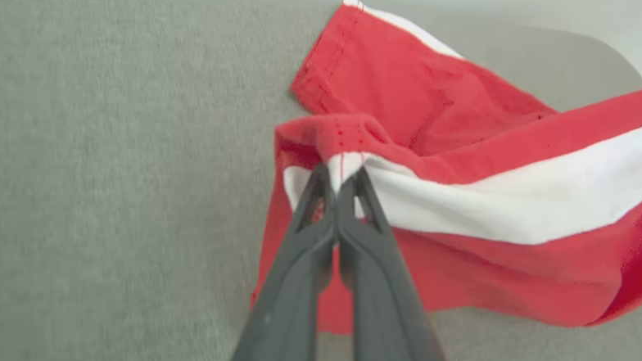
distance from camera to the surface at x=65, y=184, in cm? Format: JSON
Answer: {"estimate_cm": 17.2}
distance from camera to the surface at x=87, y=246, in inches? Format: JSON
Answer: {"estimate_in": 6.5}
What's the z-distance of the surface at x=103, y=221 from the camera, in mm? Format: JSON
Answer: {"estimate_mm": 172}
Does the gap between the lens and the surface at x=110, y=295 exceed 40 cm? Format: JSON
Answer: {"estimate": false}
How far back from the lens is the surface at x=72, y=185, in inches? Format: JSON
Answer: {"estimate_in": 6.8}
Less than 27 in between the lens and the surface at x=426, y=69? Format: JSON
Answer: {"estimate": true}
